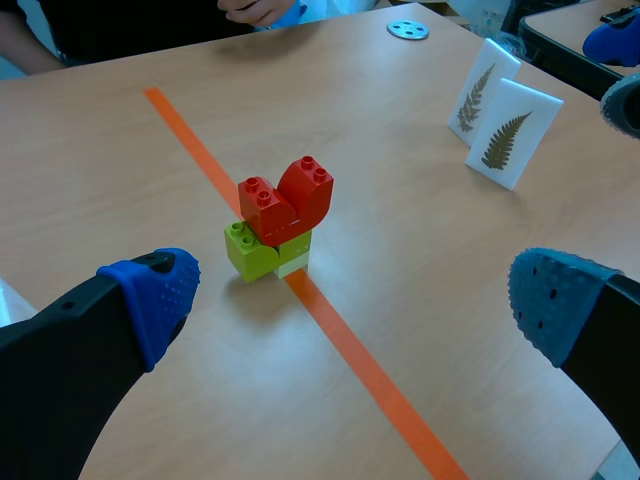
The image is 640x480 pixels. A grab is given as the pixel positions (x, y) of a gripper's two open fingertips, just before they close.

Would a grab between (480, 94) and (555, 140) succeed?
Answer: Yes

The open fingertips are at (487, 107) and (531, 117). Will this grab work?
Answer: No

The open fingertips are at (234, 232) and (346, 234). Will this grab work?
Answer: No

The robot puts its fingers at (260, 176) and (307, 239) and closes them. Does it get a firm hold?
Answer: Yes

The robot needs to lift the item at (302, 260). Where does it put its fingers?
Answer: [[232, 214], [340, 205]]

